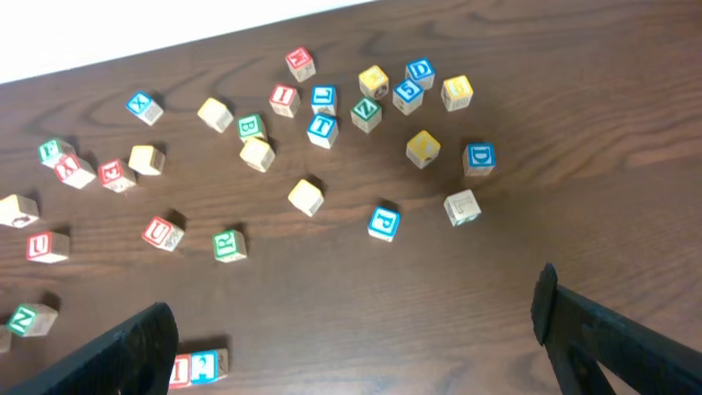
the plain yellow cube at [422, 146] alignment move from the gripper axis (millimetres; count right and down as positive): 91, 57
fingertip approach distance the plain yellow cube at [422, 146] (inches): 14.1
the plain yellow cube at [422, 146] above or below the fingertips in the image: above
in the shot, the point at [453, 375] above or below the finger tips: below
